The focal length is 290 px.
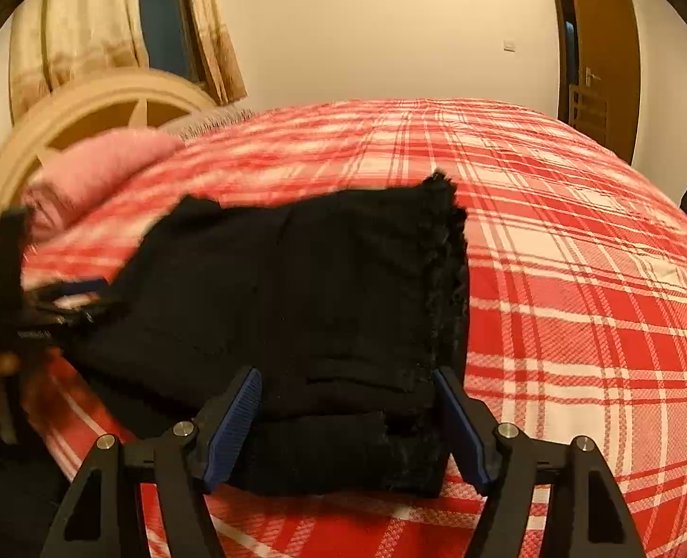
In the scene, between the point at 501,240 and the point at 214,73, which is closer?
the point at 501,240

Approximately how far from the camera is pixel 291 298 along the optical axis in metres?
0.15

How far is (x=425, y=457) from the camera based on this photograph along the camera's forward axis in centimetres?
9.3

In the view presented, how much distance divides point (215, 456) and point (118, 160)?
36.11 inches

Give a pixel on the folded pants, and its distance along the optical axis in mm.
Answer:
(303, 309), 142 mm

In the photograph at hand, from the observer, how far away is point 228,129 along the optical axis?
0.99 meters

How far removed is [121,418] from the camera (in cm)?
12.0

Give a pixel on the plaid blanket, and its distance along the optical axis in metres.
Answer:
[577, 300], 0.152 metres

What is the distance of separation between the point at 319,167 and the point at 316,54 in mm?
2017

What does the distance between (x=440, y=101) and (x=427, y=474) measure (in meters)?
1.38

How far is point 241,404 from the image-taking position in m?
0.09

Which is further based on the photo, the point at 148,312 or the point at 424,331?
the point at 148,312

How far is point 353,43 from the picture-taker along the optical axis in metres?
1.61

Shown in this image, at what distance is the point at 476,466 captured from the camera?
6.0cm

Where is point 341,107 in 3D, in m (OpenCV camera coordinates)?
(-0.009, -0.670, 0.991)

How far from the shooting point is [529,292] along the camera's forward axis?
16.5 cm

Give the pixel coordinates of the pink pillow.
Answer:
(104, 167)

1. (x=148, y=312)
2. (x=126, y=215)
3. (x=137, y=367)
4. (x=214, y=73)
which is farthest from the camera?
(x=214, y=73)

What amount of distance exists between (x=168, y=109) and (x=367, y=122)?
4.070 feet

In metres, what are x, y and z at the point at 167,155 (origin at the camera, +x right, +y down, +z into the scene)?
(-0.609, -0.438, 0.811)
